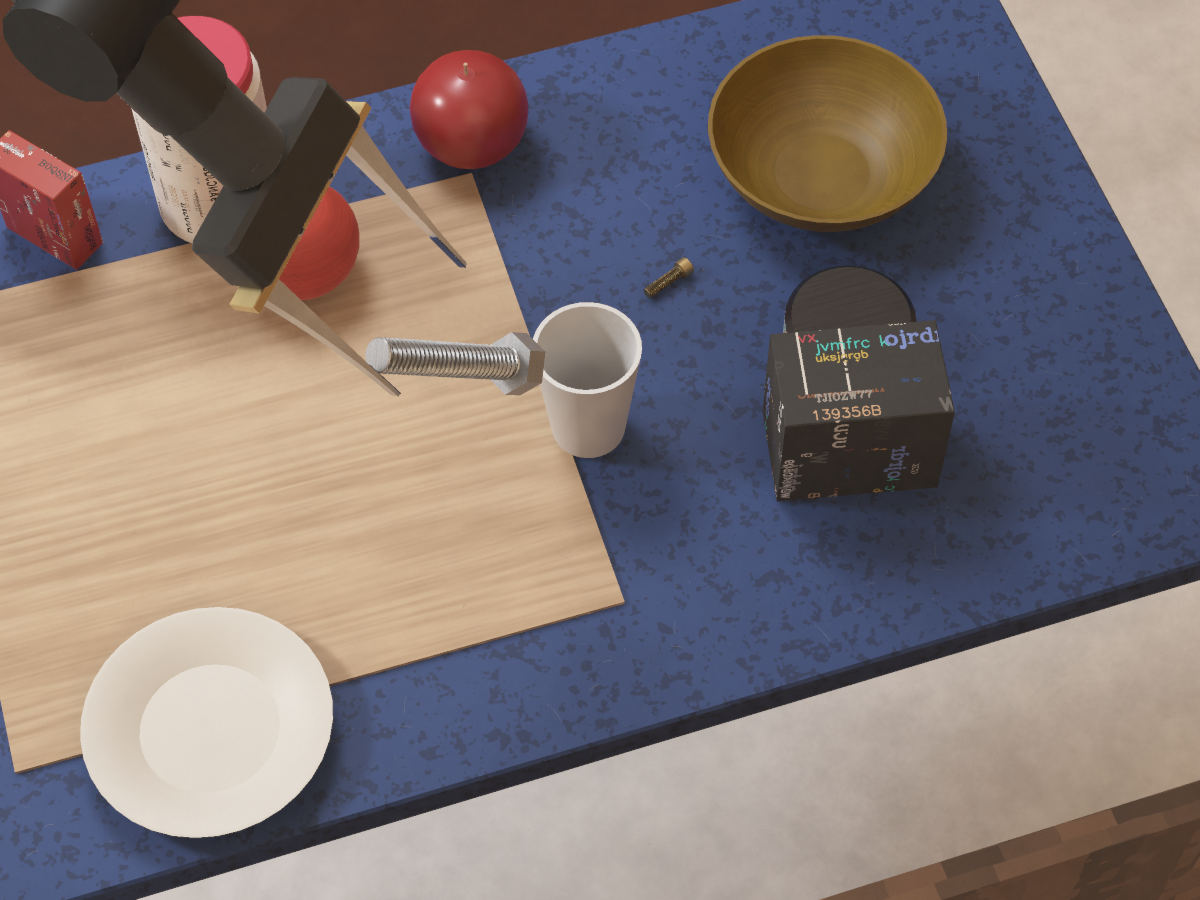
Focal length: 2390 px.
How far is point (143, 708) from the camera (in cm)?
143.1
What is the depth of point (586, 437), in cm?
149.7
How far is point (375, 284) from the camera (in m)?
1.596
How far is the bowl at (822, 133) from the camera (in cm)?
159.7
